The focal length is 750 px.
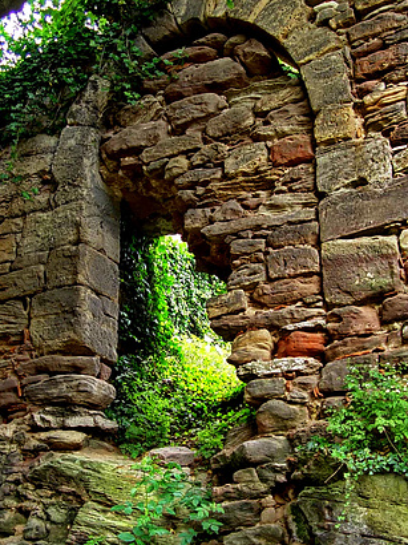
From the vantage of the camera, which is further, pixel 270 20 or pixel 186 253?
pixel 186 253

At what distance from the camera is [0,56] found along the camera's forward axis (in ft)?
21.1

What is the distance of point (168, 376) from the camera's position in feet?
20.4

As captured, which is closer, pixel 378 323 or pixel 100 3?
pixel 378 323

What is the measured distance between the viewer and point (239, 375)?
15.0ft

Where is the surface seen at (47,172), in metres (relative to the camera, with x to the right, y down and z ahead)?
(-1.24, -0.79, 5.85)

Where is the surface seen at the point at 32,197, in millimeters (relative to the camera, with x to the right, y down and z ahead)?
(-1341, -587, 5792)

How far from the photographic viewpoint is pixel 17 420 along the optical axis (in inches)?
203

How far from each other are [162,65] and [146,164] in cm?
88

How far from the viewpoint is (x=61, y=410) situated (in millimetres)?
5092

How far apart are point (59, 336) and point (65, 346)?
0.08 m

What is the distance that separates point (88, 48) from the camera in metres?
6.08

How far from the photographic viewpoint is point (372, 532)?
12.3 feet

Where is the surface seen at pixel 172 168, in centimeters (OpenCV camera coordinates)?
(-23, -76, 545)

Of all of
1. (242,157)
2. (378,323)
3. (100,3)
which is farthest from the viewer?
(100,3)

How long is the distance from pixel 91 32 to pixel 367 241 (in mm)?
3073

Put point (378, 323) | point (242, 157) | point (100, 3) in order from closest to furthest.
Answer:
point (378, 323) < point (242, 157) < point (100, 3)

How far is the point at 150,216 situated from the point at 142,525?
274 cm

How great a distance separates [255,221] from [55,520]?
2.31m

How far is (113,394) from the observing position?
17.4 feet

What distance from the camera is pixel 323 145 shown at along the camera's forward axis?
4912mm

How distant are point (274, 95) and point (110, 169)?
55.3 inches
